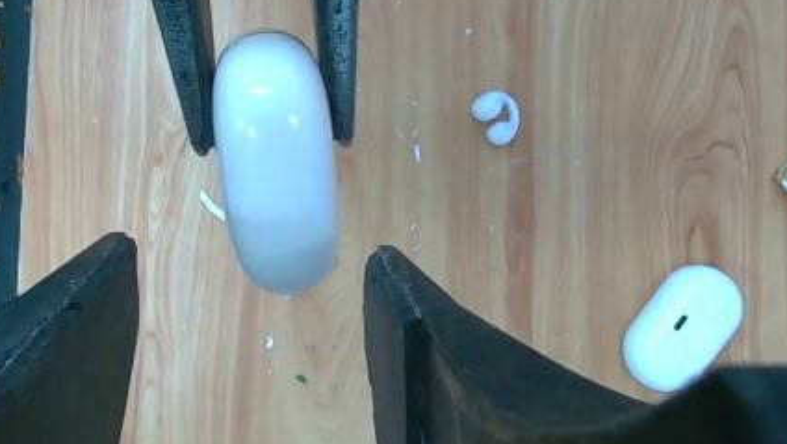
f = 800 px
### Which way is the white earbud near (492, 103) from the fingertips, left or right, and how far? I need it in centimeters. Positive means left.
-11.5

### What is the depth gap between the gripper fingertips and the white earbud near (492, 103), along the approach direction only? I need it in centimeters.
20.5

